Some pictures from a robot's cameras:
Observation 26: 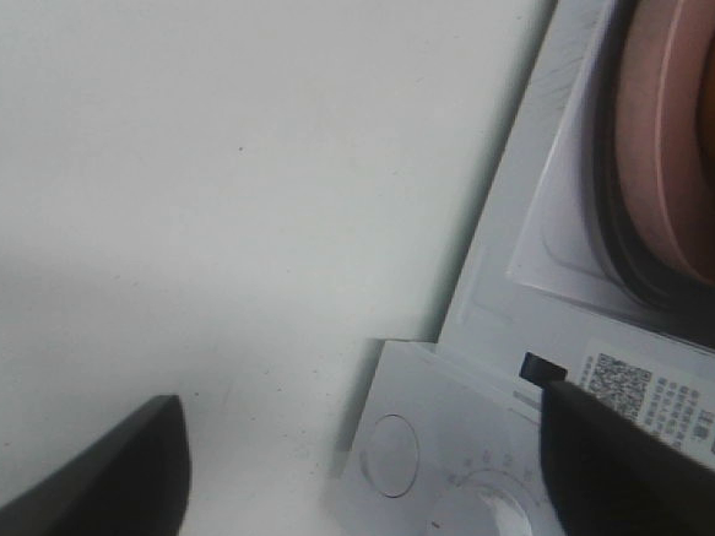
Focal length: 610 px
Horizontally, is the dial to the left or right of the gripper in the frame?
right

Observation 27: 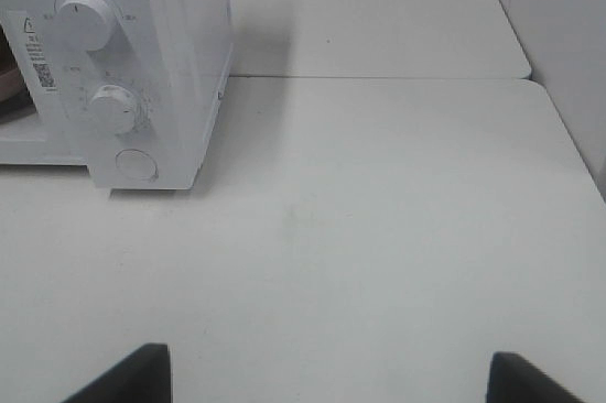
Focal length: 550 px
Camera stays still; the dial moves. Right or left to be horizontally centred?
right

